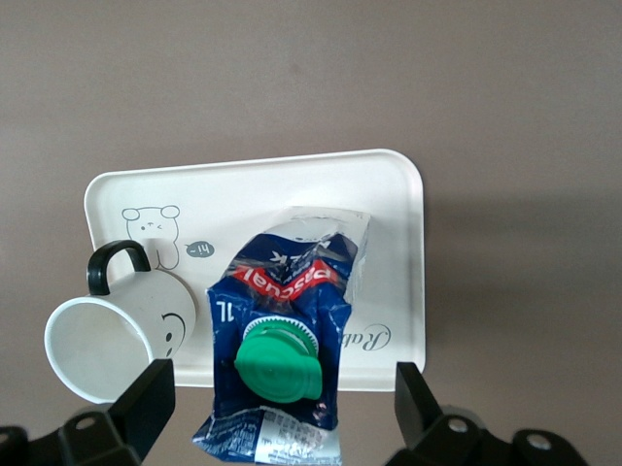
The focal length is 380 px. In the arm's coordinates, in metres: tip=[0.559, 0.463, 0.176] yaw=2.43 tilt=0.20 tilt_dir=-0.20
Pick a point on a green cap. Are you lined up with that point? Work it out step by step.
Green cap: at (281, 365)
Going straight down, the gripper lands at: (288, 371)
Error right in the picture ≈ 0.003 m
Error up in the picture ≈ 0.017 m
Picture right, in the arm's axes = (cos(yaw), sin(yaw)) = (cos(2.43), sin(2.43)) = (-0.757, 0.653)
Picture up, in the arm's axes = (-sin(yaw), cos(yaw)) = (-0.653, -0.757)
Move = error right · picture right + error up · picture up = 0.003 · (-0.757, 0.653) + 0.017 · (-0.653, -0.757) = (-0.013, -0.011) m
Target = tip + move = (0.559, 0.463) + (-0.013, -0.011) = (0.546, 0.452) m
Distance to move = √((-0.013)² + (-0.011)²) = 0.017 m
Lined up (within 0.02 m)? 0.017 < 0.02, so yes
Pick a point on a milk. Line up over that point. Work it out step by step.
Milk: at (287, 290)
Going straight down, the gripper lands at: (288, 371)
Error right in the picture ≈ -0.002 m
Error up in the picture ≈ 0.034 m
Picture right, in the arm's axes = (cos(yaw), sin(yaw)) = (cos(2.43), sin(2.43)) = (-0.757, 0.653)
Picture up, in the arm's axes = (-sin(yaw), cos(yaw)) = (-0.653, -0.757)
Move = error right · picture right + error up · picture up = -0.002 · (-0.757, 0.653) + 0.034 · (-0.653, -0.757) = (-0.021, -0.027) m
Target = tip + move = (0.559, 0.463) + (-0.021, -0.027) = (0.538, 0.436) m
Distance to move = √((-0.021)² + (-0.027)²) = 0.034 m
Lined up before moving (within 0.02 m)? 0.034 ≥ 0.02, so no
